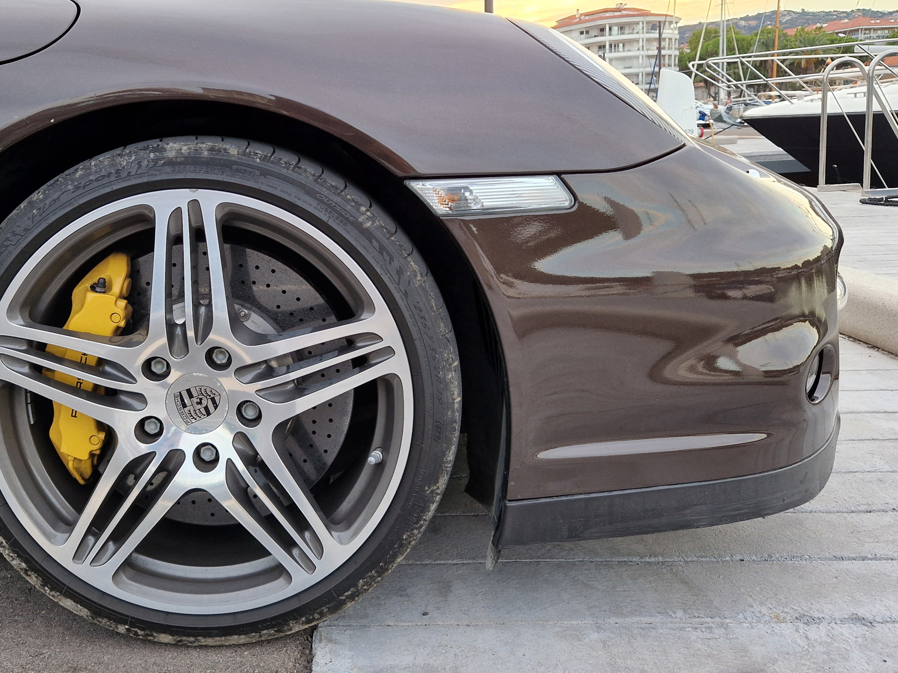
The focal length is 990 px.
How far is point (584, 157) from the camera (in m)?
1.22
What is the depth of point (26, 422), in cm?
131.2
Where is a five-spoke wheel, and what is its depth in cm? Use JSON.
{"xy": [204, 393], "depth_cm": 124.0}
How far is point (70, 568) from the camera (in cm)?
126.9
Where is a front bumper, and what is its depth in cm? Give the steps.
Position in the image: (661, 329)
Opposite edges: (470, 437), (840, 247)
Size in pixels = √((840 - 470)² + (437 - 247)²) = 416 px
Actual size ≈ 51.3 cm
Depth = focal length × actual size / size in pixels = 990 × 51.3 / 416 = 122.1 cm
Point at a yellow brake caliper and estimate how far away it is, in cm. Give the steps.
Position in the image: (97, 321)
Opposite edges: (69, 471), (113, 254)
Size in pixels = √((113 - 69)² + (471 - 254)²) = 221 px
Actual size ≈ 29.4 cm
Depth = focal length × actual size / size in pixels = 990 × 29.4 / 221 = 131.7 cm
